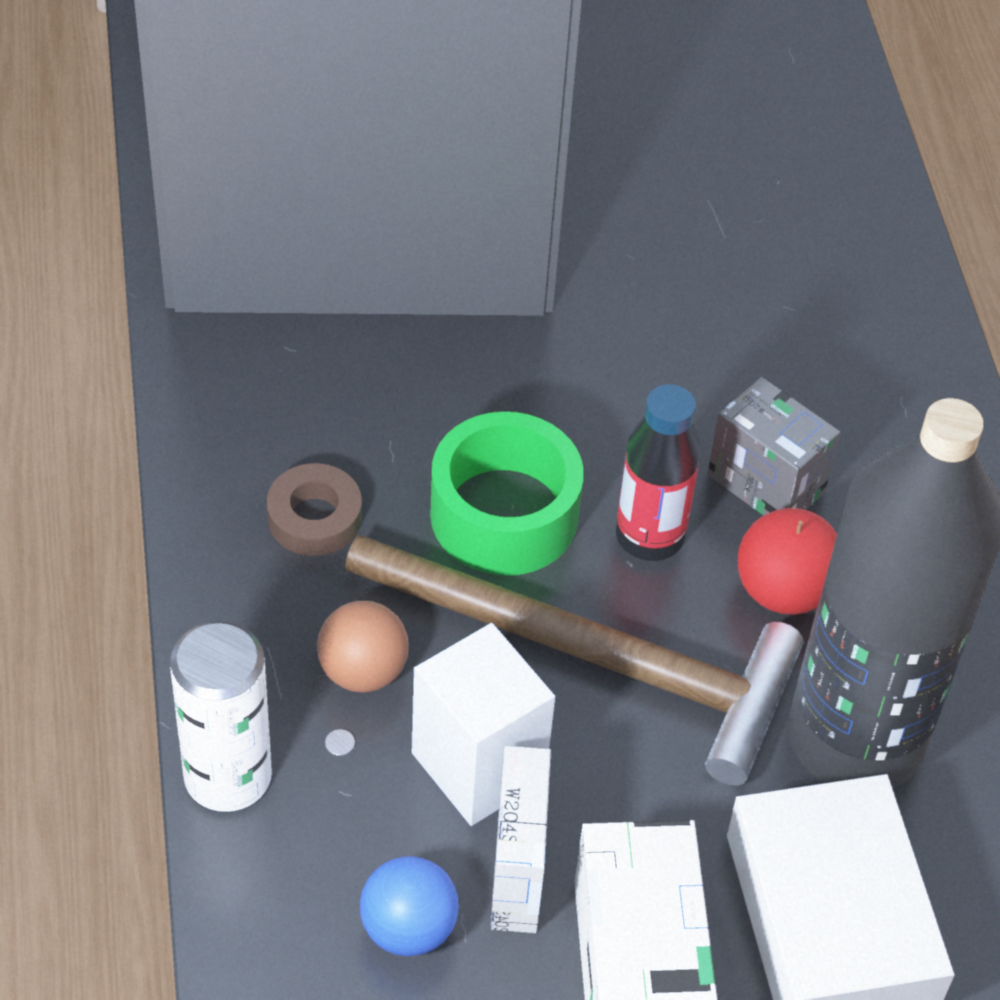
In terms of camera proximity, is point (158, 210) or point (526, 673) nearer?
point (526, 673)

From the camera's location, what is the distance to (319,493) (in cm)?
158.1

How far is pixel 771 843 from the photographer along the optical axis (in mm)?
1388

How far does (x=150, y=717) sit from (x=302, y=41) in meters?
1.208

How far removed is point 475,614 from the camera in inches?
59.78

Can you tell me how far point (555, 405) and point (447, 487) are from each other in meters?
0.142

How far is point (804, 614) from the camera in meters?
1.547

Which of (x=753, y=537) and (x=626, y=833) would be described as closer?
(x=626, y=833)

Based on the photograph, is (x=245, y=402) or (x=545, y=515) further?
(x=245, y=402)

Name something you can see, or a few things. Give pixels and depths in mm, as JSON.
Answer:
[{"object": "hammer", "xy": [608, 648], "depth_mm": 1496}]

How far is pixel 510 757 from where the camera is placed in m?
1.378

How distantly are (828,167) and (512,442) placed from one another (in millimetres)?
384

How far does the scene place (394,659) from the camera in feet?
4.805

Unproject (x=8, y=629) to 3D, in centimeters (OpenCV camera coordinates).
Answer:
(-53.7, 14.2, 260.4)

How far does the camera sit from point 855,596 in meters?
1.327

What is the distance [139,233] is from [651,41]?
17.35 inches

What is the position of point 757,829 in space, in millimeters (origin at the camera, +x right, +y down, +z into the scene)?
(151, 193, 1394)

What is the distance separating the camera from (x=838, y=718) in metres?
1.415
